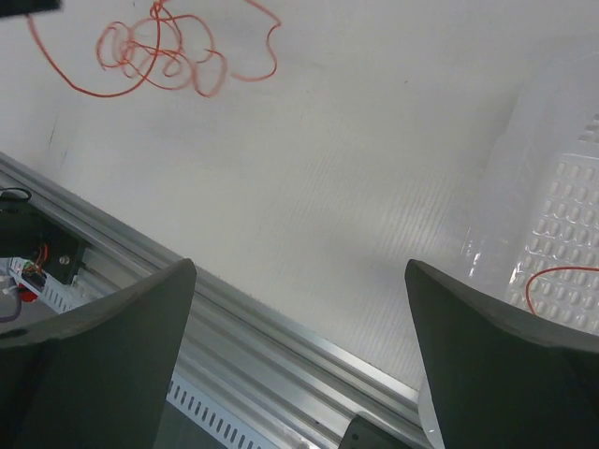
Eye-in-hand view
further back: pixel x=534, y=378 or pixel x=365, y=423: Pixel x=365, y=423.
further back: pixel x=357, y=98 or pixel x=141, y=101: Pixel x=141, y=101.
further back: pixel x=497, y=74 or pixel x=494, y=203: Pixel x=497, y=74.
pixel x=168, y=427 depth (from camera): 17.0 inches.
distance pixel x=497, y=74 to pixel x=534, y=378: 12.4 inches.
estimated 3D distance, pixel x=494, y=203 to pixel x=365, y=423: 9.5 inches.
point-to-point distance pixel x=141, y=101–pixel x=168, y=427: 15.9 inches.
